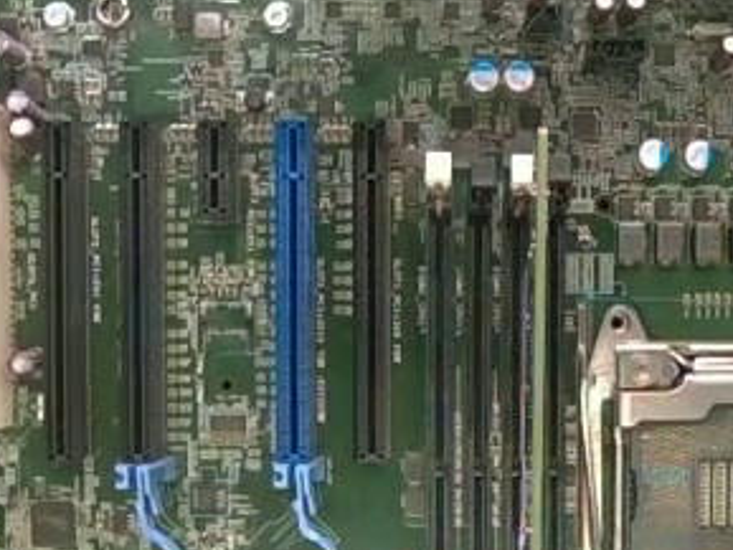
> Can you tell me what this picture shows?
It shows a close view of a computer motherboard with several long expansion slots, memory slots and part of a metal-framed processor socket.
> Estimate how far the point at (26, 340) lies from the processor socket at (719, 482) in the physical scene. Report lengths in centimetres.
19.3
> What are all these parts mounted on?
They are mounted on a green printed circuit board.
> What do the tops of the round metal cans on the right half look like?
They are silvery white with a blue section on one side.
